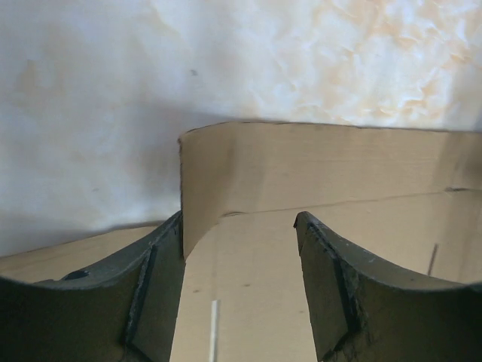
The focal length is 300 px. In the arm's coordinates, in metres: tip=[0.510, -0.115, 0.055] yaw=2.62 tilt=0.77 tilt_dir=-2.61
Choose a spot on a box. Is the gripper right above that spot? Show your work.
Box: pixel (316, 166)
Where the gripper would land: (220, 200)
Error right in the picture ≈ 0.074 m
Error up in the picture ≈ 0.016 m
Picture right, in the arm's axes = (cos(yaw), sin(yaw)) = (cos(2.62), sin(2.62)) = (-0.867, 0.498)
Picture up, in the arm's axes = (-sin(yaw), cos(yaw)) = (-0.498, -0.867)
Move = error right * picture right + error up * picture up = 0.074 * (-0.867, 0.498) + 0.016 * (-0.498, -0.867) = (-0.072, 0.023) m
Target = tip + move = (0.510, -0.115) + (-0.072, 0.023) = (0.438, -0.092) m
Distance to move = sqrt((-0.072)^2 + 0.023^2) = 0.076 m
Lined up (within 0.02 m)? 0.076 >= 0.02, so no
